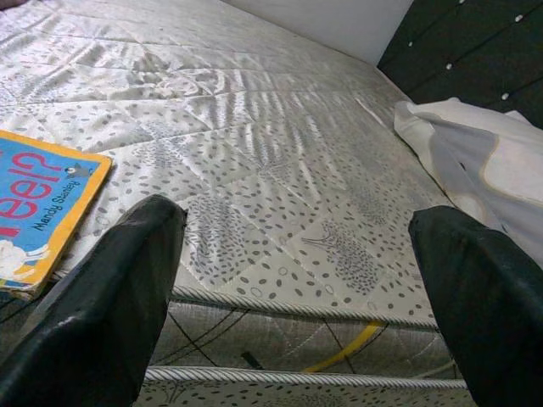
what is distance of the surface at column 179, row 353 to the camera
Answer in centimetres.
27.7cm.

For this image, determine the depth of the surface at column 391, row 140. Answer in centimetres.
84.0cm.

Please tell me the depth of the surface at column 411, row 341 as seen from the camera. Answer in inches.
14.0in.

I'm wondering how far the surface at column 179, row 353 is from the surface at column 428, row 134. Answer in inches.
28.2in.

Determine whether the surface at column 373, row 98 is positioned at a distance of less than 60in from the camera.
Yes.

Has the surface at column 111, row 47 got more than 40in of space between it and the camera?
No.

